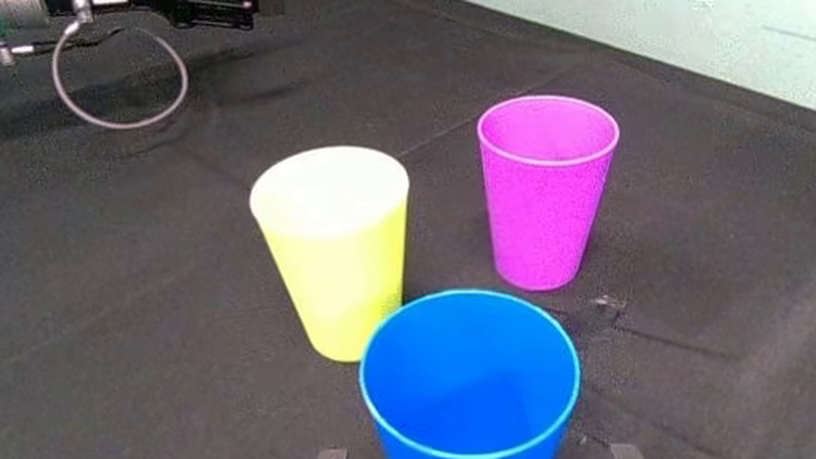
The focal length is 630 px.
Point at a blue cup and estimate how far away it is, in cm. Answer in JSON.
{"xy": [469, 416], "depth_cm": 23.7}
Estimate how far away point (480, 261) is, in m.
0.345
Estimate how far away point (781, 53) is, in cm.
69.9
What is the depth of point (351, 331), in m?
0.276
